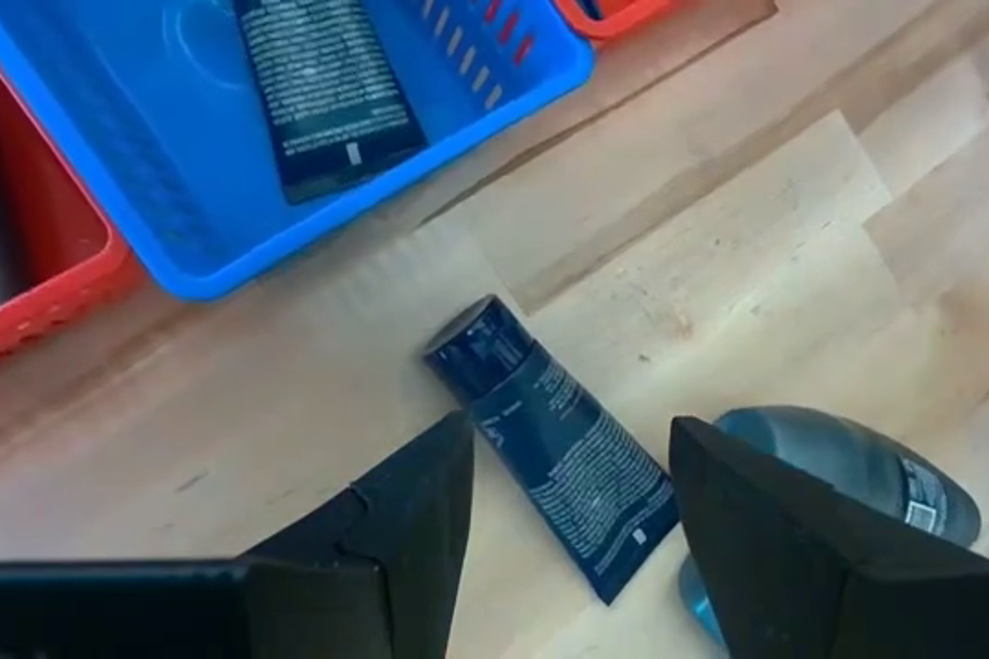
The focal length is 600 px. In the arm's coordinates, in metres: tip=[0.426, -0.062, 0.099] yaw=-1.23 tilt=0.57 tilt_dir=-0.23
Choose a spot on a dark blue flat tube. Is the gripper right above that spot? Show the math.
Dark blue flat tube: at (559, 449)
Going straight down, the gripper lands at: (486, 428)
Offset right in the image ~ 0.022 m
Offset up in the image ~ -0.007 m
Image right, in the arm's axes = (cos(yaw), sin(yaw)) = (cos(-1.23), sin(-1.23)) = (0.334, -0.942)
Image up, in the arm's axes = (-sin(yaw), cos(yaw)) = (0.942, 0.334)
Move = offset right * image right + offset up * image up = 0.022 * (0.334, -0.942) + (-0.007) * (0.942, 0.334) = (0.001, -0.023) m
Target = tip + move = (0.426, -0.062) + (0.001, -0.023) = (0.427, -0.085) m
Distance to move = sqrt(0.001**2 + (-0.023)**2) = 0.023 m
Lined up (within 0.02 m)? 0.023 >= 0.02, so no
